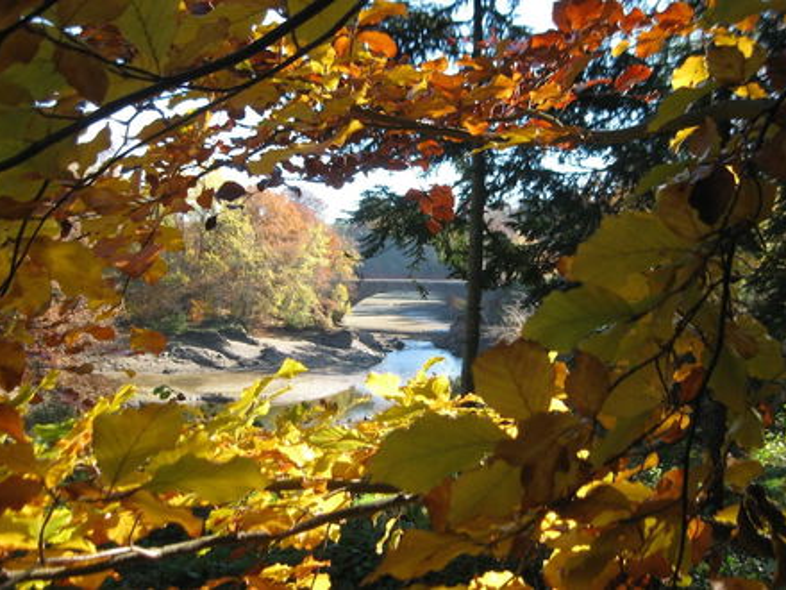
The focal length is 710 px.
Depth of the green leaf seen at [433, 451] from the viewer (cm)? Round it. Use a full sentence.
In this image, the depth of the green leaf seen at [433, 451] is roughly 39 cm.
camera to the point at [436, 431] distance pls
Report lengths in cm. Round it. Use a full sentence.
The depth of the point at [436, 431] is 39 cm.
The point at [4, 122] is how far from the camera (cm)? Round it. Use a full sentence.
Along the camera's viewing axis, the point at [4, 122] is 39 cm out.
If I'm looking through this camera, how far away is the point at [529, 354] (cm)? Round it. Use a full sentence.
The camera is separated from the point at [529, 354] by 39 cm.
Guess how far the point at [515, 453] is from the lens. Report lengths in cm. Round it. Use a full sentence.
The distance between the lens and the point at [515, 453] is 39 cm.
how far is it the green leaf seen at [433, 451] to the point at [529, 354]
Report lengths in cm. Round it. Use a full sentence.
From the green leaf seen at [433, 451] to the point at [529, 354] it is 7 cm.
